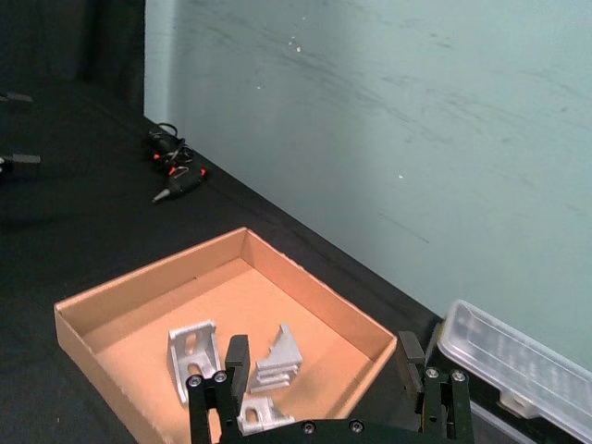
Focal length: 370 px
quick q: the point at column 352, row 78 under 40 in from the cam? Yes
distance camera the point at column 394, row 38 25.5 in
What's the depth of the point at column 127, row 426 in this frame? 9.5 in
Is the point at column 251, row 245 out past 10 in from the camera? Yes
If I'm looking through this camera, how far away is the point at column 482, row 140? 23.8 in
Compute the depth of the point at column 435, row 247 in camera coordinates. 27.7 in
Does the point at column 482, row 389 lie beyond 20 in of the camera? No
